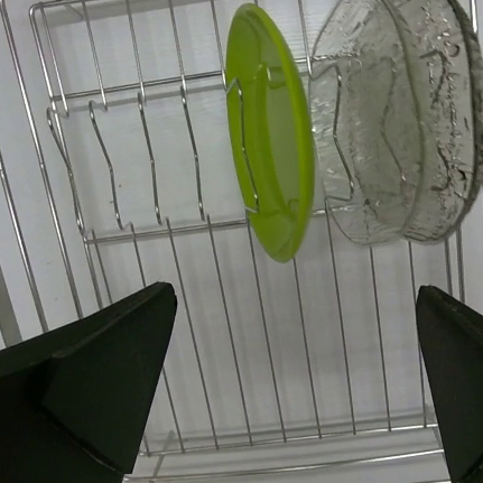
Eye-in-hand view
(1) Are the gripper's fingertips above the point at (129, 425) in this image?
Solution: Yes.
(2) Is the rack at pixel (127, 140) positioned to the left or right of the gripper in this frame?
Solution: Left.
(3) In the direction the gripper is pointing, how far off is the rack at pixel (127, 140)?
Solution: 19.9 cm.
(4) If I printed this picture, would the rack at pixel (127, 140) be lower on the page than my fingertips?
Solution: No.
